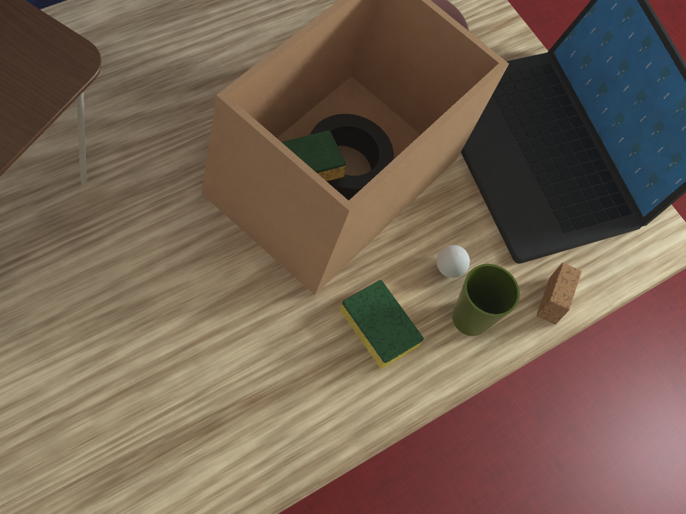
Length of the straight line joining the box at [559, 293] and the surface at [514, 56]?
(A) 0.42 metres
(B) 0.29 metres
(A) 0.42 metres
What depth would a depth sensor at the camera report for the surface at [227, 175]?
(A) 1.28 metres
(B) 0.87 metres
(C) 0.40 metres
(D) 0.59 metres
(A) 1.28 metres
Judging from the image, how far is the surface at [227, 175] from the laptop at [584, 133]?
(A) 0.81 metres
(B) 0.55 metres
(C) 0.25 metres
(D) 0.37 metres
(B) 0.55 metres
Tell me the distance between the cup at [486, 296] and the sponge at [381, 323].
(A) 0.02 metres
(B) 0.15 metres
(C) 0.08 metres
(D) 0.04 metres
(B) 0.15 metres
